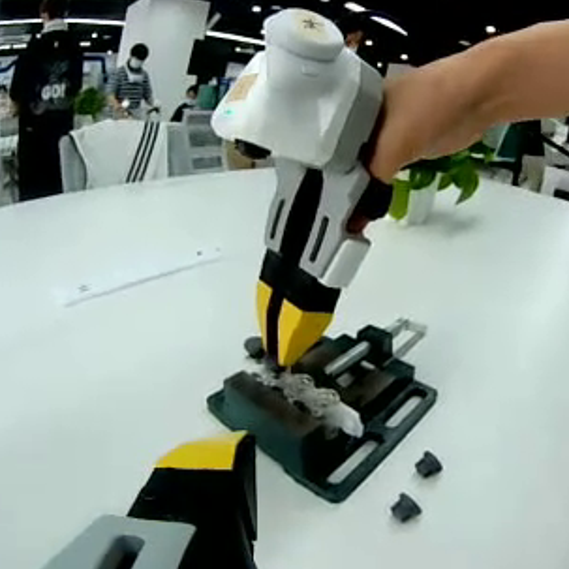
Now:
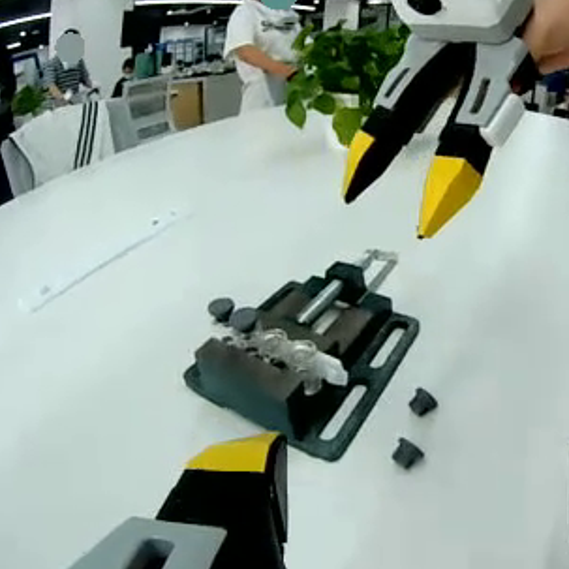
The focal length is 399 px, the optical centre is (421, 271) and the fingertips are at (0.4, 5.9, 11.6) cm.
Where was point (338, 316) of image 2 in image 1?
[362, 375]
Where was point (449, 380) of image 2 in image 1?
[458, 449]
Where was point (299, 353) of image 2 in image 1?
[322, 400]
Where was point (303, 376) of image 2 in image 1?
[321, 421]
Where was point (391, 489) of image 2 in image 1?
[390, 539]
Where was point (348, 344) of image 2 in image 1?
[367, 401]
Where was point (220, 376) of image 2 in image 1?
[243, 407]
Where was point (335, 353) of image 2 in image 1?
[355, 406]
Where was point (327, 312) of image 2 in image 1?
[353, 370]
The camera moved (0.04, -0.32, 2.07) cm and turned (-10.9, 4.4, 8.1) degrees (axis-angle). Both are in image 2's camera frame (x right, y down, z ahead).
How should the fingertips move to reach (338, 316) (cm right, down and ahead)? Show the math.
Match in image 1: (362, 375)
Lens distortion: too large to triangulate
Estimated depth ~ 30.3 cm
Right of the camera = (x - centre x) * depth / focal length = (338 - 421) * 30.3 / 399 = -6.3 cm
Down from the camera = (y - centre y) * depth / focal length = (316 - 271) * 30.3 / 399 = 3.4 cm
Offset = (right, down, depth) - fingertips = (-6.3, 3.4, 30.3) - (0.4, 5.9, 11.6) = (-6.7, -2.5, 18.7) cm
Between the fingers? no
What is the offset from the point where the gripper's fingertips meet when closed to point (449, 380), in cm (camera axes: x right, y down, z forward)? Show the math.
Match in image 1: (458, 449)
Lens distortion: too large to triangulate
Estimated depth ~ 28.6 cm
Right of the camera ~ 2.1 cm
Down from the camera ~ 8.1 cm
Offset = (right, down, depth) - fingertips = (2.1, 8.1, 28.6) - (0.4, 5.9, 11.6) = (1.7, 2.2, 17.0) cm
Between the fingers? no
